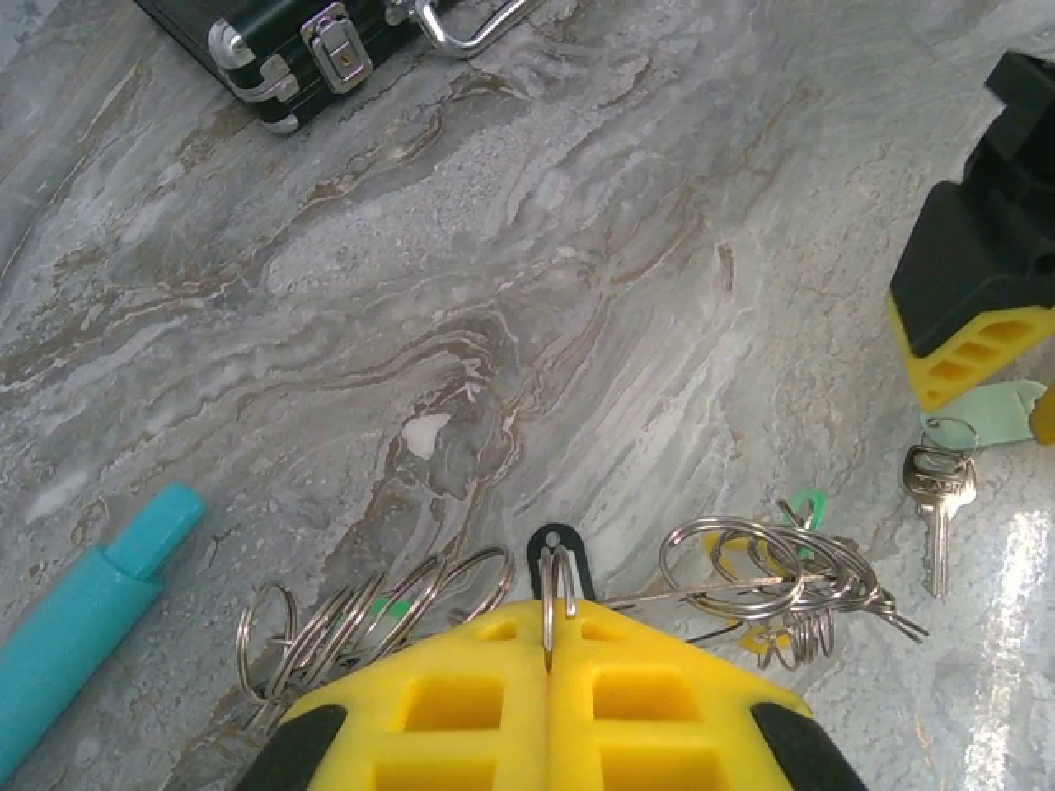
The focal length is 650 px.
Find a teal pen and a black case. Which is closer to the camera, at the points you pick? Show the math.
Teal pen: pixel (75, 627), depth: about 24.1 cm
Black case: pixel (287, 56), depth: about 32.0 cm
Compare the depths: 24.1 < 32.0
Closer: teal pen
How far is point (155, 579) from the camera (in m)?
0.258
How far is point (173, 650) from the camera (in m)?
0.259
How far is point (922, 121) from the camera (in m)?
0.289
